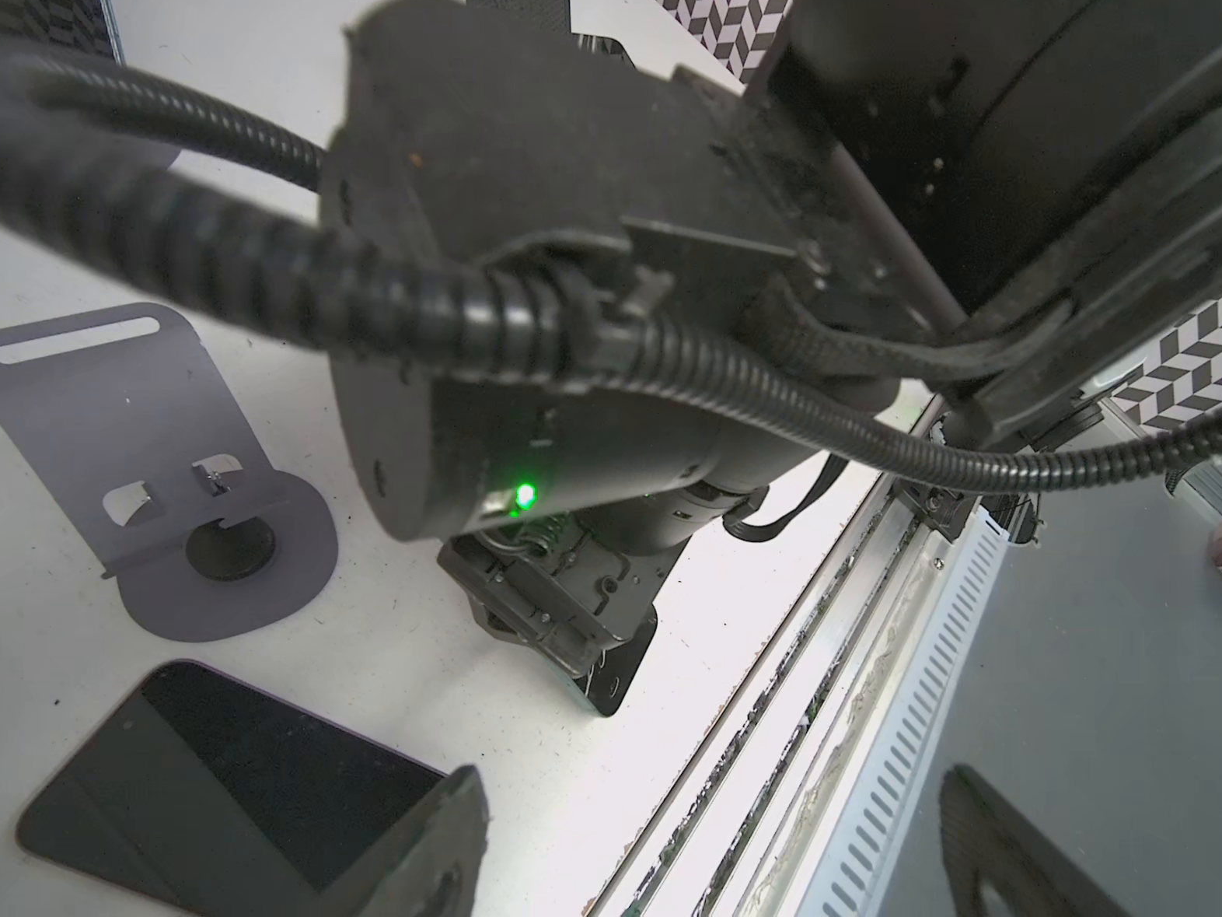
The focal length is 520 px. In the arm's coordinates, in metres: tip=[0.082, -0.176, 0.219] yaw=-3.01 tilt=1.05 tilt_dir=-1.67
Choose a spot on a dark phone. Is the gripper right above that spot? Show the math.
Dark phone: pixel (225, 785)
Spot straight below the gripper: (534, 799)
Gap right in the image ~ -0.134 m
Gap up in the image ~ 0.005 m
Image right, in the arm's axes = (cos(yaw), sin(yaw)) = (cos(-3.01), sin(-3.01)) = (-0.991, -0.131)
Image up, in the arm's axes = (-sin(yaw), cos(yaw)) = (0.131, -0.991)
Move = gap right * image right + gap up * image up = -0.134 * (-0.991, -0.131) + 0.005 * (0.131, -0.991) = (0.133, 0.013) m
New position = tip + move = (0.082, -0.176) + (0.133, 0.013) = (0.215, -0.163) m
Length of the move = sqrt(0.133**2 + 0.013**2) = 0.134 m
Lined up (within 0.02 m)? 0.134 >= 0.02, so no
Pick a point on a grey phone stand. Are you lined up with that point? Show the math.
Grey phone stand: pixel (142, 470)
Spot straight below the gripper: (534, 799)
Gap right in the image ~ -0.179 m
Gap up in the image ~ 0.106 m
Image right, in the arm's axes = (cos(yaw), sin(yaw)) = (cos(-3.01), sin(-3.01)) = (-0.991, -0.131)
Image up, in the arm's axes = (-sin(yaw), cos(yaw)) = (0.131, -0.991)
Move = gap right * image right + gap up * image up = -0.179 * (-0.991, -0.131) + 0.106 * (0.131, -0.991) = (0.191, -0.082) m
New position = tip + move = (0.082, -0.176) + (0.191, -0.082) = (0.273, -0.258) m
Length of the move = sqrt(0.191**2 + (-0.082)**2) = 0.208 m
Lined up (within 0.02 m)? 0.208 >= 0.02, so no
